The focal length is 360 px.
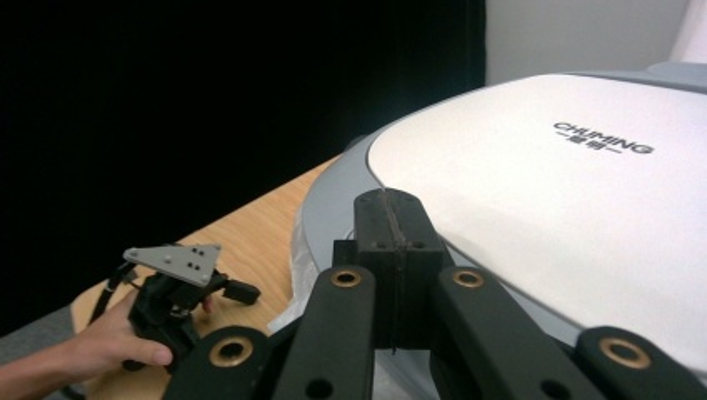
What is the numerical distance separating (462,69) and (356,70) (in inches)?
17.23

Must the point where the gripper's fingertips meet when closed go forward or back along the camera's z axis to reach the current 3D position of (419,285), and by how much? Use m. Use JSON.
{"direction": "back", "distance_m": 0.033}

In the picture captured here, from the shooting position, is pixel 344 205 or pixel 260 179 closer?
pixel 344 205

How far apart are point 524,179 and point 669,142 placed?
5.7 centimetres

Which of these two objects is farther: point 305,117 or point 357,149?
point 305,117

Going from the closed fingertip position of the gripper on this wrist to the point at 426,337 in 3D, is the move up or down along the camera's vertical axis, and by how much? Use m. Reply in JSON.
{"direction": "down", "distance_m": 0.024}

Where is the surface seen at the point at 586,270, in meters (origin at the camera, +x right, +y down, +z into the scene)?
(0.065, 0.020, 0.100)

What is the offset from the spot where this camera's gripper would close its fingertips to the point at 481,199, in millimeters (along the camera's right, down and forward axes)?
(37, -7, 18)

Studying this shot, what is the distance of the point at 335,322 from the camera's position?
6.0 centimetres

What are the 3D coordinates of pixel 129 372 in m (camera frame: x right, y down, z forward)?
(-0.240, 0.186, 0.386)

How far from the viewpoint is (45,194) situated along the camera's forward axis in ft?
3.238

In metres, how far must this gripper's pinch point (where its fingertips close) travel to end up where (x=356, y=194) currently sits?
0.039

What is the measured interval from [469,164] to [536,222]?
0.041 m

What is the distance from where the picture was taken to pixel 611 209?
4.53 inches

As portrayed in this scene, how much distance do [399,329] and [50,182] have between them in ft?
4.042

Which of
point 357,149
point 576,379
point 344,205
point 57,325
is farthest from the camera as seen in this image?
point 57,325

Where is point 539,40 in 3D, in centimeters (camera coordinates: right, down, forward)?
(80.3, -68.4, 155.1)

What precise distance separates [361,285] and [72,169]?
1.218 meters

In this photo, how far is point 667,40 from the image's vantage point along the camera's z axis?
4.195 feet

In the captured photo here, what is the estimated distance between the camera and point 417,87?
5.070 ft

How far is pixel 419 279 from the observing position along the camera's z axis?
3.10 inches

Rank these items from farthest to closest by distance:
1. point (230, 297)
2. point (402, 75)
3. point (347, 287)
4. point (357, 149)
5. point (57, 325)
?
1. point (402, 75)
2. point (57, 325)
3. point (230, 297)
4. point (357, 149)
5. point (347, 287)

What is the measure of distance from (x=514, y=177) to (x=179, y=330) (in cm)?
32.8

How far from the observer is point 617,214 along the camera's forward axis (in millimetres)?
113

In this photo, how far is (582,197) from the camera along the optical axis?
12.1 centimetres

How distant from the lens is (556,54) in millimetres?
1537

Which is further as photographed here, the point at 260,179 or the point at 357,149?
the point at 260,179
